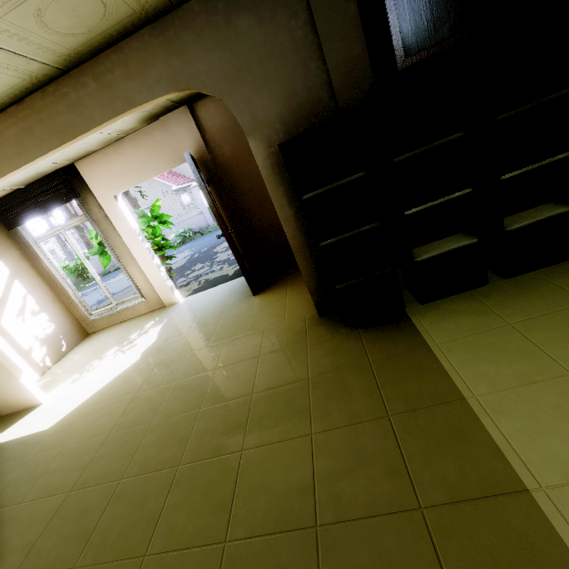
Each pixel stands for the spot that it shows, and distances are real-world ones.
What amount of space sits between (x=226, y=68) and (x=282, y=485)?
2.90m

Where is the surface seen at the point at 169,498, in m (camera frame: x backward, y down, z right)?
(-1.83, 1.38, -0.74)

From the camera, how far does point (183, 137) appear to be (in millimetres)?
4254

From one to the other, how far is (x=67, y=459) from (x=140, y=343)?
1.92 metres

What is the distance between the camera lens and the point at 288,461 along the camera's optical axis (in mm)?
1738

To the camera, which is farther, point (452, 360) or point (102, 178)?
point (102, 178)

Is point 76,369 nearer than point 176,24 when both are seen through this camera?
No

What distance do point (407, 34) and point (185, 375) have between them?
11.6 feet

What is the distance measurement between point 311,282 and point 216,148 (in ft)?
9.27

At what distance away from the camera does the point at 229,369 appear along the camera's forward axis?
2838mm

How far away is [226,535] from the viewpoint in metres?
1.51

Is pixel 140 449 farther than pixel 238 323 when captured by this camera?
No

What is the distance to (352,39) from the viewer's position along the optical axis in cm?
207

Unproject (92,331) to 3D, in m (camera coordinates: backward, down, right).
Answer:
(-5.86, 0.96, -3.96)

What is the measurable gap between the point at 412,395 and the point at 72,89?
3423 millimetres

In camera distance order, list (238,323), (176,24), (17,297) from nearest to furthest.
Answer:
(176,24)
(238,323)
(17,297)

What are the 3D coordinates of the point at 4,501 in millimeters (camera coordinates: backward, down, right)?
(-2402, 1836, -2361)

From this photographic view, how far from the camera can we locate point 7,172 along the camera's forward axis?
2.57 meters

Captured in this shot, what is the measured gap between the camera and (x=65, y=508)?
6.86 ft

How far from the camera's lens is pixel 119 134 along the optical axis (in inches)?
163

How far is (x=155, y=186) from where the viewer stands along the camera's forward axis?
88.7 feet

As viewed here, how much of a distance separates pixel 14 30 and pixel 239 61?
53.2 inches

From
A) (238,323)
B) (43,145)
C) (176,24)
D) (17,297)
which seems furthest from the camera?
(17,297)
